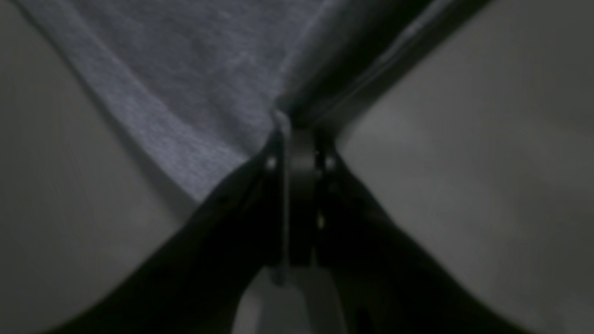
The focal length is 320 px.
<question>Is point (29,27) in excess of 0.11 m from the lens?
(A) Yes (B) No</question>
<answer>A</answer>
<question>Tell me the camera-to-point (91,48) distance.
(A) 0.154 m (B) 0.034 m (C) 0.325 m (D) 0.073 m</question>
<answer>A</answer>
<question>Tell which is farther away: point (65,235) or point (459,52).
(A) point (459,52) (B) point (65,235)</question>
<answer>B</answer>
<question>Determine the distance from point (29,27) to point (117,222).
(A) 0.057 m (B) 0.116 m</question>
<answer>B</answer>
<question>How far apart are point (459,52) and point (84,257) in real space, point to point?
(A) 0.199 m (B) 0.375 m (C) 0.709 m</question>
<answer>A</answer>
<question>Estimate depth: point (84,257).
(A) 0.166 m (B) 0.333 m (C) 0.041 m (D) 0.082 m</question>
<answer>A</answer>
